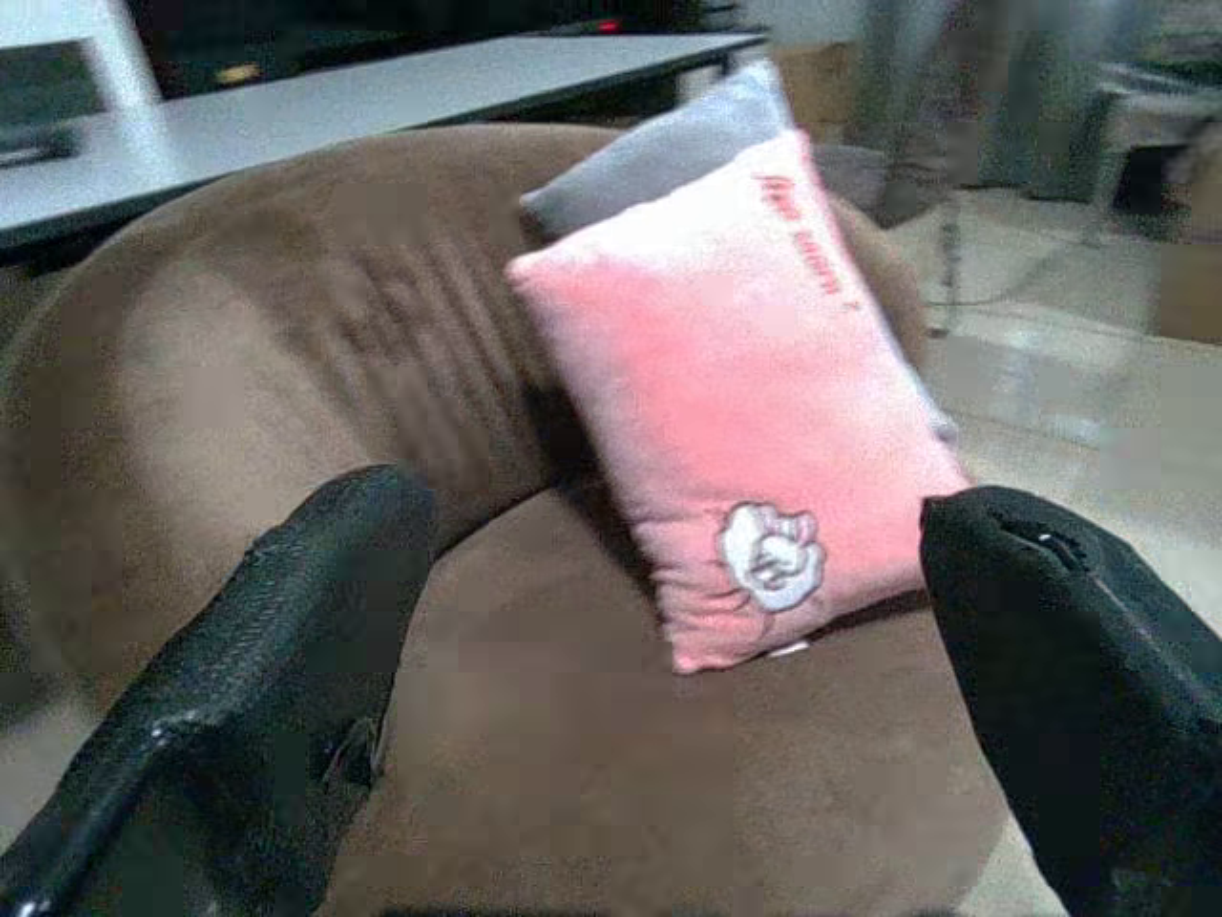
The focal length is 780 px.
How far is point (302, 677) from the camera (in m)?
0.066
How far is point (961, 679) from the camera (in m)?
0.093
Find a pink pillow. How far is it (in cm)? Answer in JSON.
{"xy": [745, 404], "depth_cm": 58.9}
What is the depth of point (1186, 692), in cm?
6.1
